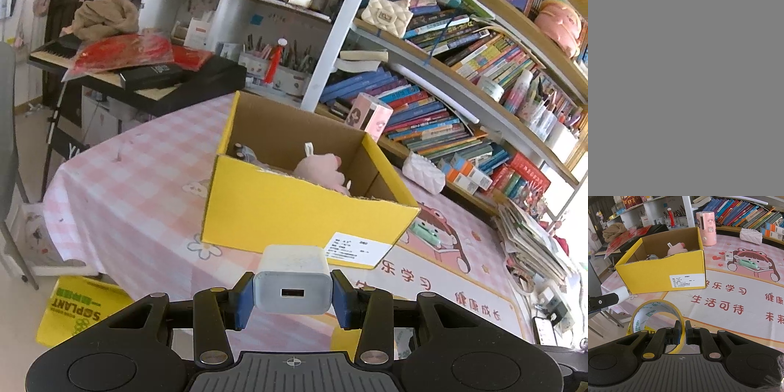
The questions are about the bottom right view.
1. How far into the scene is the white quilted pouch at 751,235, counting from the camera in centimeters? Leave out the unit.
43.4
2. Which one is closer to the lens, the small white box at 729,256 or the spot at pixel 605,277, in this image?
small white box at 729,256
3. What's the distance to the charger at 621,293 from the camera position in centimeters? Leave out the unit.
17.3
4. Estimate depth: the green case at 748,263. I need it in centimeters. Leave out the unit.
33.7
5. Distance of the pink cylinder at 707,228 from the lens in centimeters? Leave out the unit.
42.1
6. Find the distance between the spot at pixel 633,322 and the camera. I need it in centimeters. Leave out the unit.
13.7
